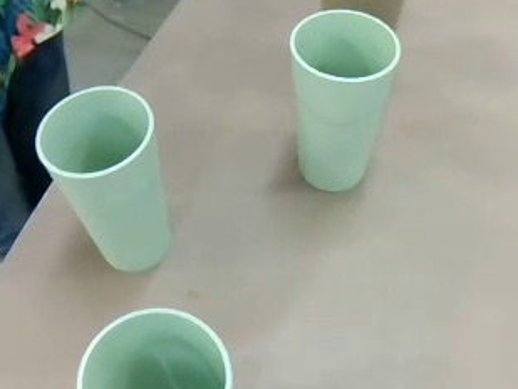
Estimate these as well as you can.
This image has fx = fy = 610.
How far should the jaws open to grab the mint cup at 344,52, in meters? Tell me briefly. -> Side to side, the width of the mint cup at 344,52 is about 0.073 m.
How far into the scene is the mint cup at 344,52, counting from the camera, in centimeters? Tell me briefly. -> The depth of the mint cup at 344,52 is 51.7 cm.
